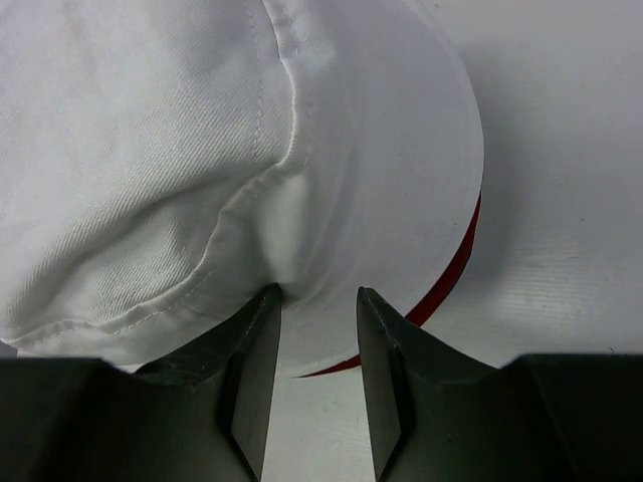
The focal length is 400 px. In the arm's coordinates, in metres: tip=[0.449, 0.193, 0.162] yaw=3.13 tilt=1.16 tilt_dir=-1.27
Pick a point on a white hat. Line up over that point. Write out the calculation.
White hat: at (202, 151)
Going straight down, the gripper lands at: (311, 289)
Offset right in the picture ≈ 0.007 m (as if seen from straight overhead; perspective puts the point's pixel left of the landing spot)
Offset up in the picture ≈ 0.032 m
Picture right, in the arm's axes = (cos(yaw), sin(yaw)) = (cos(3.13), sin(3.13)) = (-1.000, 0.012)
Picture up, in the arm's axes = (-sin(yaw), cos(yaw)) = (-0.012, -1.000)
Move = offset right × picture right + offset up × picture up = 0.007 × (-1.000, 0.012) + 0.032 × (-0.012, -1.000) = (-0.007, -0.032) m
New position = tip + move = (0.449, 0.193) + (-0.007, -0.032) = (0.442, 0.161) m
Length of the move = √((-0.007)² + (-0.032)²) = 0.033 m
Already lined up (within 0.02 m)? 0.033 ≥ 0.02, so no
